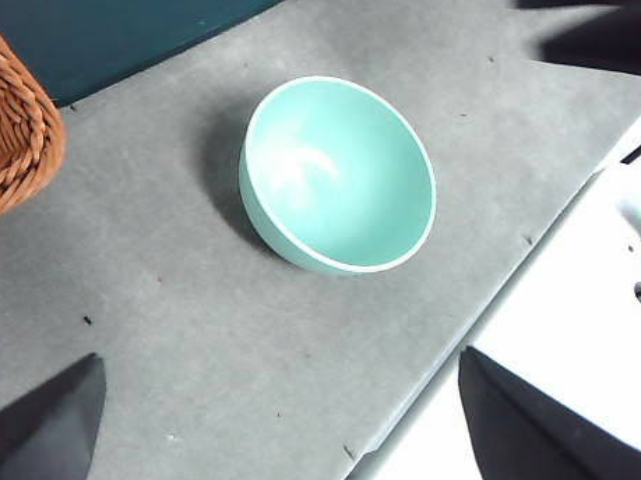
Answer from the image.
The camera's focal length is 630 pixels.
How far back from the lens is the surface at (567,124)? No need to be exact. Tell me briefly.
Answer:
Depth: 554 millimetres.
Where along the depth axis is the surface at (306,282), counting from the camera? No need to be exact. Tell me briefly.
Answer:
Maybe 385 millimetres.
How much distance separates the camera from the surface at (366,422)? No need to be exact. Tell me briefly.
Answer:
371 millimetres from the camera.
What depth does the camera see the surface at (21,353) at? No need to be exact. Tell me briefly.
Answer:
Roughly 298 millimetres.
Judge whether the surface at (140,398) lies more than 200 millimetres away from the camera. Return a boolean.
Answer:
True
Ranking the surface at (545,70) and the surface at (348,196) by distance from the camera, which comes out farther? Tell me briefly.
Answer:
The surface at (545,70), I'd say.
